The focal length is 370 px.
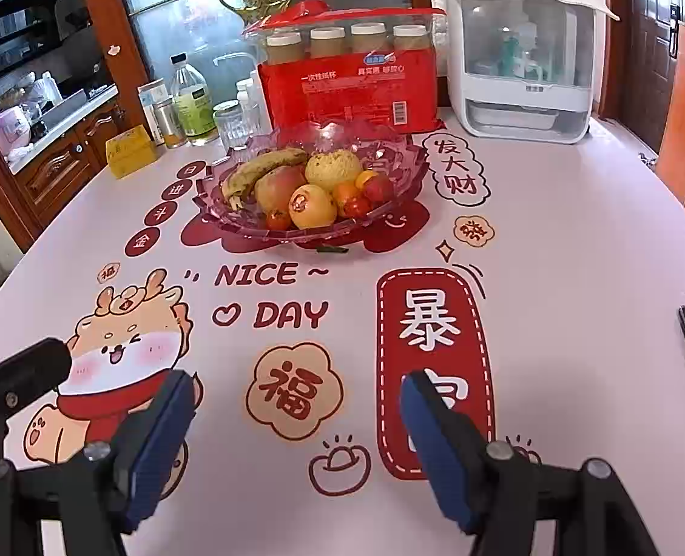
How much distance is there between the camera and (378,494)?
229 mm

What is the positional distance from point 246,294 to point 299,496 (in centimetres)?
21.5

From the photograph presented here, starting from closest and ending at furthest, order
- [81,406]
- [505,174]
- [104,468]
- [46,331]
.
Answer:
[104,468] → [81,406] → [46,331] → [505,174]

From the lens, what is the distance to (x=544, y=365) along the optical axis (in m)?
0.283

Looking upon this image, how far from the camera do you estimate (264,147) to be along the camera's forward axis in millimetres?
506

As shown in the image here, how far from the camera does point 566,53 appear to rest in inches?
17.32

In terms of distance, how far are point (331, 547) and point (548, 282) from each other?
1.034 ft

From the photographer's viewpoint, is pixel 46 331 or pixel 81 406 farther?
pixel 46 331

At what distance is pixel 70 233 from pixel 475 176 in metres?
0.677

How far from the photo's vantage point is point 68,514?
0.049 metres

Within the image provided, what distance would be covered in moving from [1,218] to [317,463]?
4.873 ft

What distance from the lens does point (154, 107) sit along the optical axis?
0.649m

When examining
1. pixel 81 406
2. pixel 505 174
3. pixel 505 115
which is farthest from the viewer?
pixel 505 115

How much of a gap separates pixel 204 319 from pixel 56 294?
0.274m

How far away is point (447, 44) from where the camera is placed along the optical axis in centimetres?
56.5

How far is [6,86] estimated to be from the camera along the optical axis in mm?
1174

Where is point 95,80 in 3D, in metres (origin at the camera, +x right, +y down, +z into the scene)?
(-1.381, -1.156, 1.559)

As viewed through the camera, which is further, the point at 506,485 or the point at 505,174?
the point at 505,174

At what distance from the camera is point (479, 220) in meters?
0.425

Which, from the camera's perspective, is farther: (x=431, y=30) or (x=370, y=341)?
(x=431, y=30)

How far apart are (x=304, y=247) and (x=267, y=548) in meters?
0.312

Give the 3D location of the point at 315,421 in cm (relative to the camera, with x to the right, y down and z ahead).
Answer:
(-1.9, 11.2, 27.4)

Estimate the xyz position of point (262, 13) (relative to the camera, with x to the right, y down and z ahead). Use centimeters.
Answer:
(-14.5, -53.8, 60.0)
